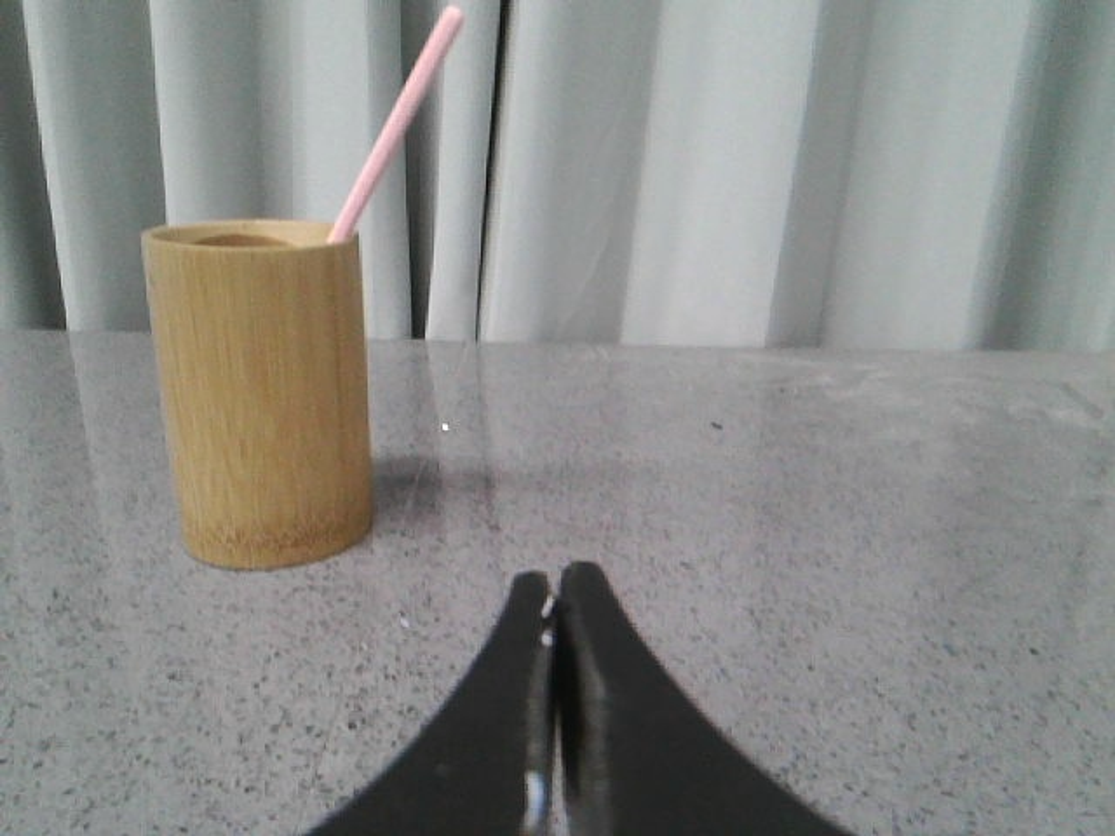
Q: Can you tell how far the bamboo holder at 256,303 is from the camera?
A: around 30.5 centimetres
